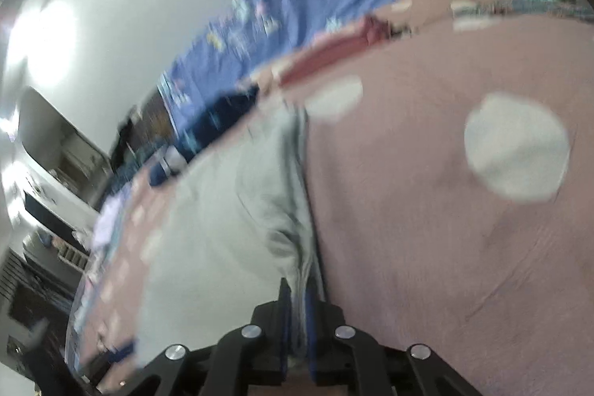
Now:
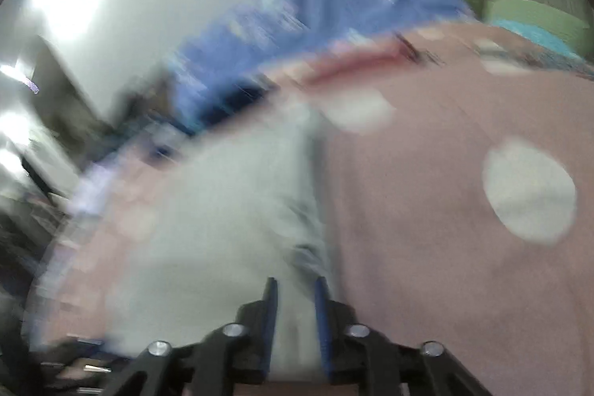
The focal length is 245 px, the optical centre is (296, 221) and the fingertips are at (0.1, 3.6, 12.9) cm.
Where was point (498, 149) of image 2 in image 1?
[478, 109]
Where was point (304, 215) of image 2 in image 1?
[292, 213]
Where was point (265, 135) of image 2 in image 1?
[253, 143]
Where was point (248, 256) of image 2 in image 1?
[246, 262]
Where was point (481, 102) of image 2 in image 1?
[455, 64]
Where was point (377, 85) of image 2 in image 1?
[352, 68]
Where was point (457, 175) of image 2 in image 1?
[438, 143]
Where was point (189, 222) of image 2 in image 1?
[194, 236]
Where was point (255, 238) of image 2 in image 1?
[252, 244]
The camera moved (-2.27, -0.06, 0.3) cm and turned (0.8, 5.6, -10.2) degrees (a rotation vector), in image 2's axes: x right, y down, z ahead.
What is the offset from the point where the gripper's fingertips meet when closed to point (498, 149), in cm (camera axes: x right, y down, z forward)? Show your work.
Match in image 1: (478, 109)
Lens distortion: too large to triangulate
Estimated depth ≈ 11.2 cm
Right of the camera ≈ 13.0 cm
Down from the camera ≈ -4.6 cm
From the fingertips = (right, down, depth) − fingertips = (13.0, -4.6, 11.2) − (0.1, 3.6, 12.9) = (12.9, -8.2, -1.7) cm
Is that point where the fingertips would close? no
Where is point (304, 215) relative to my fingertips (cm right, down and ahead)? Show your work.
Match in image 1: (292, 213)
Lens distortion: small
With the camera's turn undone = (292, 213) rotated by (-0.8, -5.6, 10.2) degrees = (269, 214)
Disparity in x = 269 − 304 = -35 px
Pixels from centre = 269 − 296 = -27 px
Depth = (focal length × move right − pixels from centre × move ahead) ÷ disparity = (245 × (-2.27) − (-27) × 0.3) ÷ (-35) = (-556.15 − (-8.1)) ÷ (-35) = -548.05 ÷ (-35) = 15.7 cm
Right of the camera = (x − centre x) × depth ÷ focal length = (304 − 296) × 15.7 ÷ 245 = 0.5 cm
Down from the camera = (y − centre y) × depth ÷ focal length = (215 − 221) × 15.7 ÷ 245 = -0.4 cm
From the fingertips = (right, down, depth) − fingertips = (0.5, -0.4, 15.7) − (0.1, 3.6, 12.9) = (0.4, -4.0, 2.8) cm
Is that point where the fingertips would close? no
